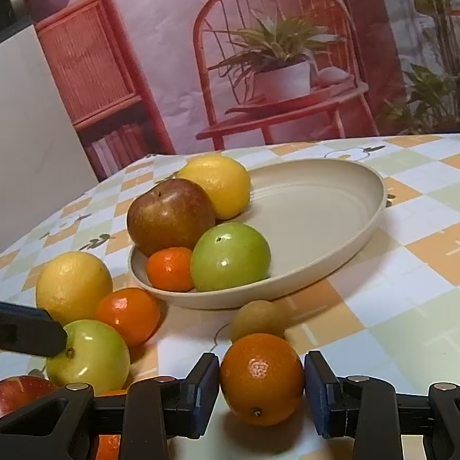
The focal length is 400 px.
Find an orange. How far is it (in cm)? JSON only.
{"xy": [260, 367], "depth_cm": 13.4}
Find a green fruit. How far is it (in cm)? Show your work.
Position in the image: (231, 254)
Opposite edges: (191, 261), (269, 248)
Apparent size = √((269 − 191)² + (261 − 248)²) = 79 px
True size ≈ 4.6 cm
Depth = focal length × true size ÷ apparent size = 400 × 4.6 ÷ 79 = 23.3 cm
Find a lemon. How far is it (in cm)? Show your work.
Position in the image: (222, 175)
Opposite edges: (196, 157), (245, 207)
Apparent size = √((245 − 196)² + (207 − 157)²) = 70 px
True size ≈ 6.0 cm
Depth = focal length × true size ÷ apparent size = 400 × 6.0 ÷ 70 = 34.3 cm
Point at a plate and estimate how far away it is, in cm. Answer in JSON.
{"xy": [316, 211], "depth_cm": 30.8}
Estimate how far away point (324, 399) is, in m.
0.108
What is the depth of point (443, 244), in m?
0.233
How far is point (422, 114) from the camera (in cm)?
100.6
